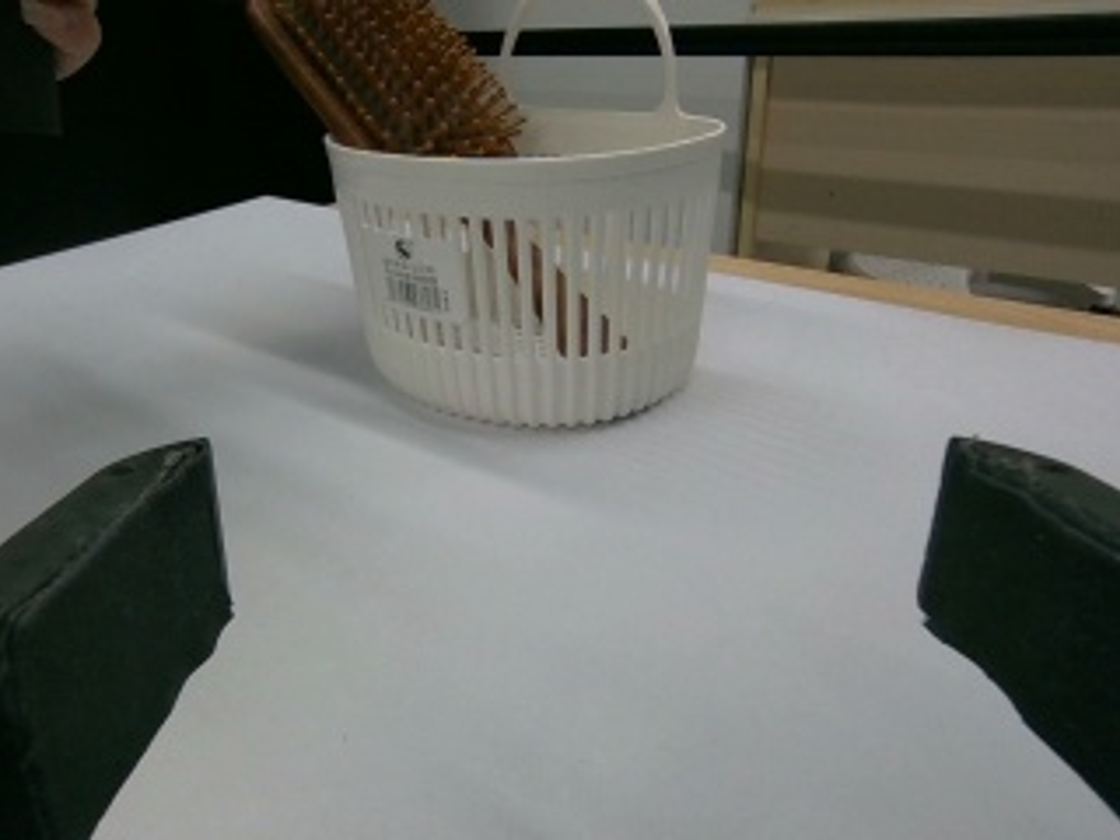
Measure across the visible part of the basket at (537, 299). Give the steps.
Actual size ≈ 14.8 cm
Opposite edges: (365, 325), (718, 172)
Size in the image = √((718 − 365)² + (325 − 172)²) = 385 px
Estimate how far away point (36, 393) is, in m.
0.34
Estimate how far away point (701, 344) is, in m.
0.35
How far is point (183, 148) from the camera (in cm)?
128.8
